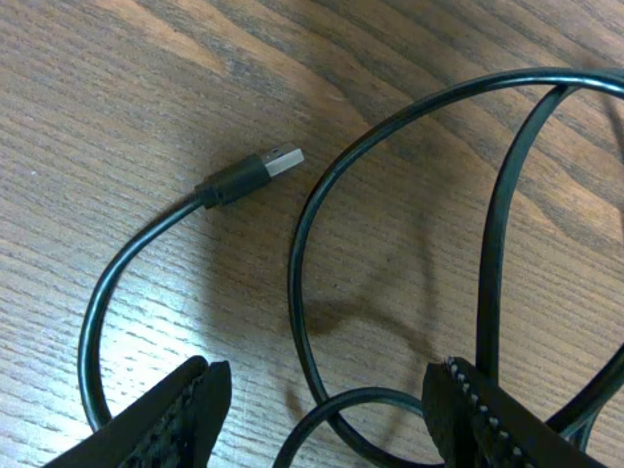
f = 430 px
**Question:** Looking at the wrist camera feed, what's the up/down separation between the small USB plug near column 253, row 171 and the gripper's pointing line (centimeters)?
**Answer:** Up by 2.7 centimeters

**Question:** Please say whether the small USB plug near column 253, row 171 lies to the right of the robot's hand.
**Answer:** No

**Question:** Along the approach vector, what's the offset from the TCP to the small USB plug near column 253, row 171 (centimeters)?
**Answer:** 6.5 centimeters

